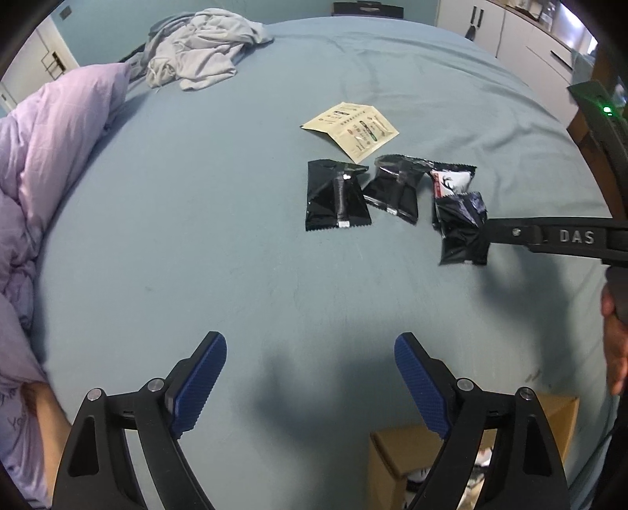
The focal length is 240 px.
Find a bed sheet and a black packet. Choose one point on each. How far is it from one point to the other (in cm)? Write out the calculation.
Bed sheet: at (179, 236), depth ≈ 21.7 cm
Black packet: at (336, 202), depth ≈ 20.0 cm
Gap in the image plane ≈ 15.5 cm
Depth gap = 21.7 − 20.0 = 1.7 cm
Distance = √(gap in the image plane² + depth gap²) = √(15.5² + 1.7²) = 15.6 cm
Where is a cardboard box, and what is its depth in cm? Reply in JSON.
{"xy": [397, 452], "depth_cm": 11.4}
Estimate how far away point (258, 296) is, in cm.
19.3
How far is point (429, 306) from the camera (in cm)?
18.0
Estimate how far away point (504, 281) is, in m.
0.18
